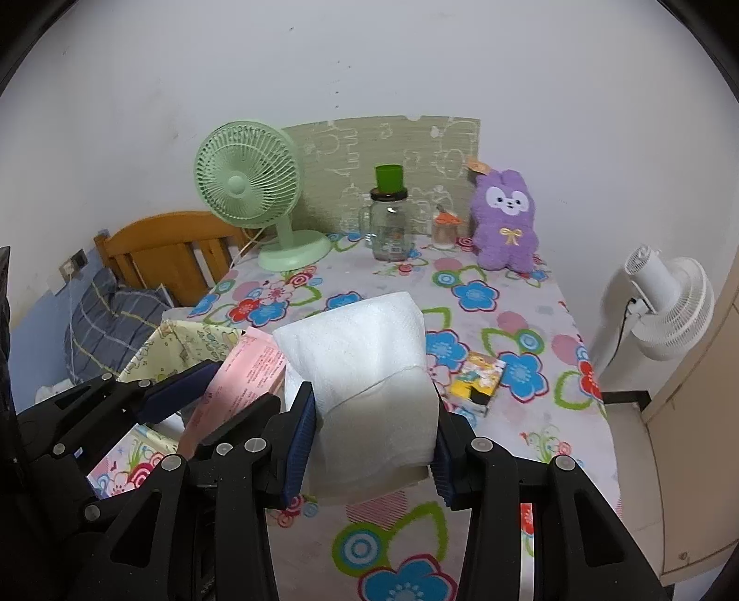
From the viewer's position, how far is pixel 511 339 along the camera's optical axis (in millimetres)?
380

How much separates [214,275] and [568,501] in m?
0.995

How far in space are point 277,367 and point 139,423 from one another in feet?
0.269

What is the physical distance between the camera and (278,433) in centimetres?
8.0

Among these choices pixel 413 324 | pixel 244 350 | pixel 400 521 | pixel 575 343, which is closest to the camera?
pixel 413 324

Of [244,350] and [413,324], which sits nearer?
[413,324]

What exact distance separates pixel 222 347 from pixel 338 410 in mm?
274

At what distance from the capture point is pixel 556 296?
0.448 metres

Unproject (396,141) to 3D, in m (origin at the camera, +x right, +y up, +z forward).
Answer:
(0.059, 0.347, 0.556)

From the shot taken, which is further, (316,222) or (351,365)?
(316,222)

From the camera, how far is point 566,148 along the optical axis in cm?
46.0

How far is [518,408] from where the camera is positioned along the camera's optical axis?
0.952ft

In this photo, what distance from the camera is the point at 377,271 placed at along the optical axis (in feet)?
1.798

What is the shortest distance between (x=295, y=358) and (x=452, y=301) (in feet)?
1.244

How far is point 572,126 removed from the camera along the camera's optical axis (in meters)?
0.422

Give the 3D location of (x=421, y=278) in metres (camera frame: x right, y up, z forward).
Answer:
(0.095, 0.041, 0.519)

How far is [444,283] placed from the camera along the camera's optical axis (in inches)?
19.81

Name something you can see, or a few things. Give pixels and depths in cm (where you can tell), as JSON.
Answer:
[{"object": "purple plush bunny", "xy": [505, 222], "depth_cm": 49.2}, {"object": "floral tablecloth", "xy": [510, 334], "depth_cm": 38.8}, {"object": "white soft tissue pack", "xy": [365, 367], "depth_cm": 10.5}, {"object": "small yellow packet", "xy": [479, 381], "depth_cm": 30.3}, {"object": "white fan", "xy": [668, 306]}]
